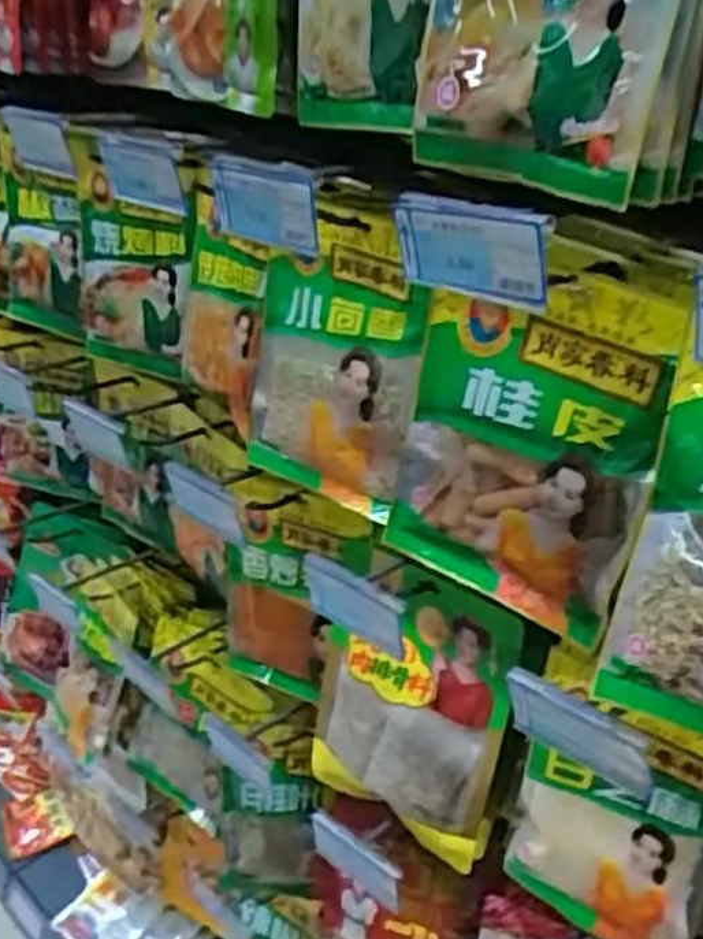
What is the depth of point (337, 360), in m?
0.58
